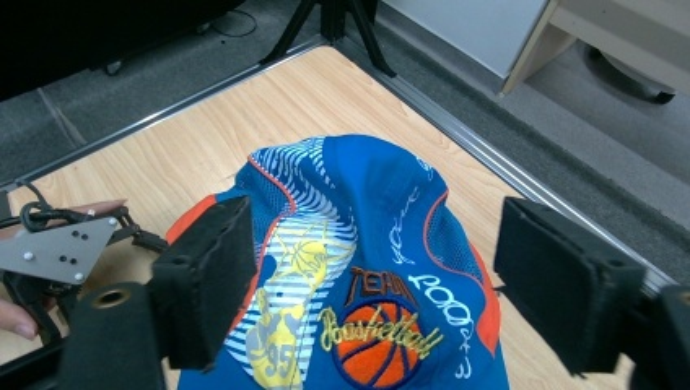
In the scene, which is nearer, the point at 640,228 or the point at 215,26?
the point at 640,228

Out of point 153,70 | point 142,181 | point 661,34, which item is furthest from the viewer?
point 153,70

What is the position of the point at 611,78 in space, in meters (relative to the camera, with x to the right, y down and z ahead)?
(1.217, -0.534, 1.593)

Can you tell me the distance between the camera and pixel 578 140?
137.7 centimetres

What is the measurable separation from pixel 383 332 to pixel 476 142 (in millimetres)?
1334

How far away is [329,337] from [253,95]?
0.499 metres

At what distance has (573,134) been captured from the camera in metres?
1.394

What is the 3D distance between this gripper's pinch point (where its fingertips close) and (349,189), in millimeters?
31

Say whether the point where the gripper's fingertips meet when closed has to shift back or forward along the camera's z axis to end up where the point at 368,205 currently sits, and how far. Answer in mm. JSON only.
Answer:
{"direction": "forward", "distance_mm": 38}

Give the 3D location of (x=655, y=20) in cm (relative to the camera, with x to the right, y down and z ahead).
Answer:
(89.5, -50.6, 101.0)

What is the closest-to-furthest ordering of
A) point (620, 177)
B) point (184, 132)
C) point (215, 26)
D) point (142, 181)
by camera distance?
point (142, 181) → point (184, 132) → point (620, 177) → point (215, 26)

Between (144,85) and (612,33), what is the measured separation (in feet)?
5.502

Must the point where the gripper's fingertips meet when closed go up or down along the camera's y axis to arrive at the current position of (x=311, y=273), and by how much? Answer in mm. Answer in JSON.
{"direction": "down", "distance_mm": 23}

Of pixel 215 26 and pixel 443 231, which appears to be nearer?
pixel 443 231

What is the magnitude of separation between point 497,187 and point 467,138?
924 millimetres

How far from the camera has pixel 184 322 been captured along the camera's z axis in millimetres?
67

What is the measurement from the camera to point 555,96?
1508 millimetres

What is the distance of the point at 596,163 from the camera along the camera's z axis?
1.317 meters

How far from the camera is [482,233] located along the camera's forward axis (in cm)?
44.4

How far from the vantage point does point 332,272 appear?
13.6cm

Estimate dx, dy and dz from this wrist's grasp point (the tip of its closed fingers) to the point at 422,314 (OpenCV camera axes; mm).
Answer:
(19, 35, 15)

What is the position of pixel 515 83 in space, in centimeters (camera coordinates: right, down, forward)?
(71.8, -47.1, 147.0)

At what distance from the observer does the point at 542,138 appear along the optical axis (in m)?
1.374

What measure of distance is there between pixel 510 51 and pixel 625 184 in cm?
64.9

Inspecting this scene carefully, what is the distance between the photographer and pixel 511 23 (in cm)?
129.3

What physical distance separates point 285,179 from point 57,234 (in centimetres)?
21.6
